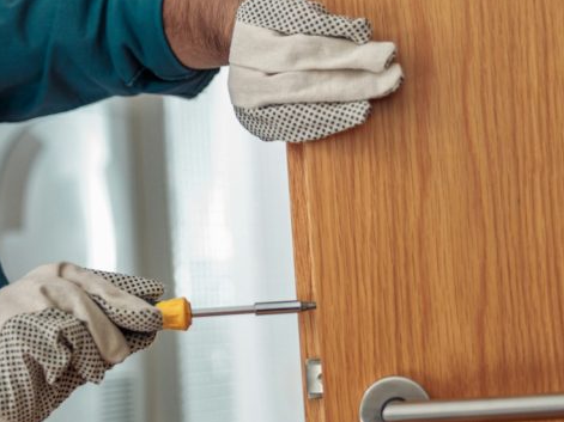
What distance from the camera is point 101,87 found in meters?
1.41

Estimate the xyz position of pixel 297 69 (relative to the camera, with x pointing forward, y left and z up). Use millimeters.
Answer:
(1055, -12, 110)

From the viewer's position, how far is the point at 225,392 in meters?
3.18

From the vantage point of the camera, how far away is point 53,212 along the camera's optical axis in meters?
2.70

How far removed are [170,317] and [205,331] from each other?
2.01 meters

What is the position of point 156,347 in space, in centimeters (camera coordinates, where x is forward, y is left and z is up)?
(302, 28, -31)

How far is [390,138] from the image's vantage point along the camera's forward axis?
1.06 meters

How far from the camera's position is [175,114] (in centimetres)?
307

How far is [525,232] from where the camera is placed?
1072 millimetres

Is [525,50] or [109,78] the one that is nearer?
[525,50]

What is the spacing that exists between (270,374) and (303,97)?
3.55 m

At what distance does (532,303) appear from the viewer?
1.07 meters

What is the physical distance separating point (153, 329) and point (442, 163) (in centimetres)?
26

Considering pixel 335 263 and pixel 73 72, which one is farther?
pixel 73 72

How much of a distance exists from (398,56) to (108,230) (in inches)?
73.9

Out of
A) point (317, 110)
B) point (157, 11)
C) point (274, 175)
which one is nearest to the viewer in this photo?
point (317, 110)

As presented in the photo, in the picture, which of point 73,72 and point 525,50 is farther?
point 73,72

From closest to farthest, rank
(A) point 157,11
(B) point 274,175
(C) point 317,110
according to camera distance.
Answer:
(C) point 317,110
(A) point 157,11
(B) point 274,175

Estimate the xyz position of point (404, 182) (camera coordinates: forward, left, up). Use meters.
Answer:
(1.06, -0.09, 0.02)

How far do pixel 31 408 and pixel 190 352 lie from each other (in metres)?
2.00

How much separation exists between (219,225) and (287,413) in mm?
1567

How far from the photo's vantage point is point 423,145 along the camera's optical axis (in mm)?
1067

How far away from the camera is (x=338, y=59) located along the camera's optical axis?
1042 millimetres
